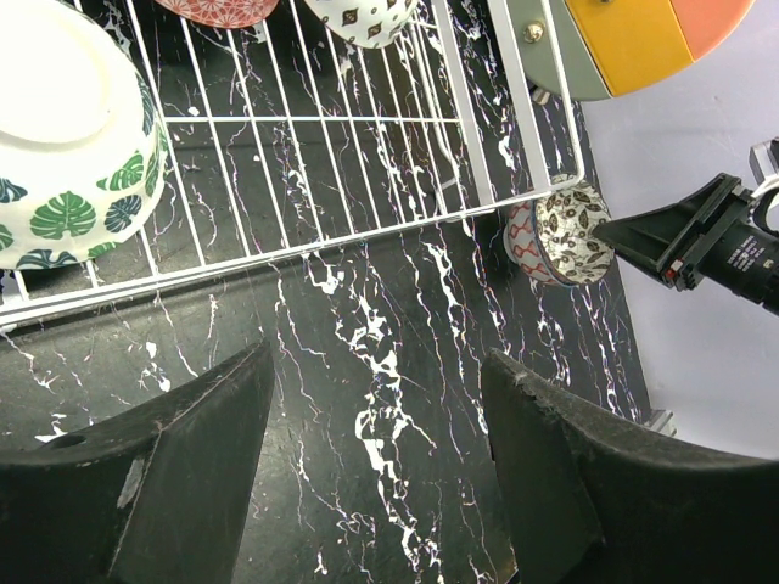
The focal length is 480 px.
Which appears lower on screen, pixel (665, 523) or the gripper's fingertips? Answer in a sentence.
In the photo, pixel (665, 523) appears lower than the gripper's fingertips.

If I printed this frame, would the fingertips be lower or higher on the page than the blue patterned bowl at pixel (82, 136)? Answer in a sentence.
In the frame, the fingertips appear lower than the blue patterned bowl at pixel (82, 136).

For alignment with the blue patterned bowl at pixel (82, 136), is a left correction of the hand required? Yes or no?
Yes.

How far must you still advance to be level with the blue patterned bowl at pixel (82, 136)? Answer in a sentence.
Counting only the direction the gripper points, the blue patterned bowl at pixel (82, 136) is ahead of the jaw tips by 0.071m.

